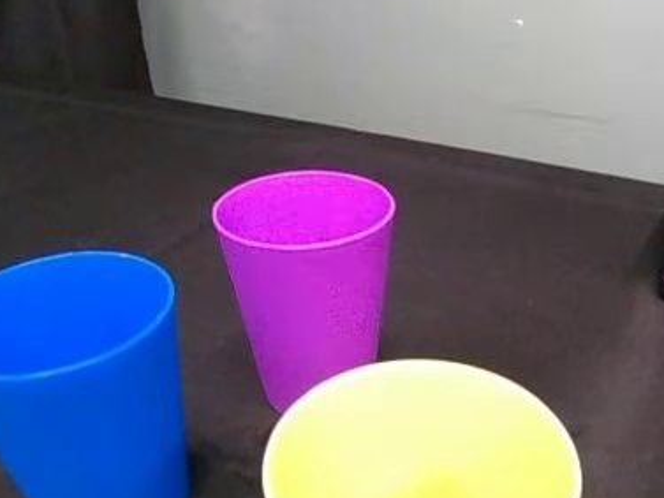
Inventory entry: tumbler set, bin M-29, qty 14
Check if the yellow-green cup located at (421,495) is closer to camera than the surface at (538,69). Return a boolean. True
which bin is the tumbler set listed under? The tumbler set is listed under bin M-29.
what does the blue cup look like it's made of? Plastic, by the look of it
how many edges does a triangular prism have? A triangular prism has nine edges.
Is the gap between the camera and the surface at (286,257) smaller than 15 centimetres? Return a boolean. False
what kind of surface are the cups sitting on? They're on a dark, nearly black surface.
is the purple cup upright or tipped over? Upright, open end up
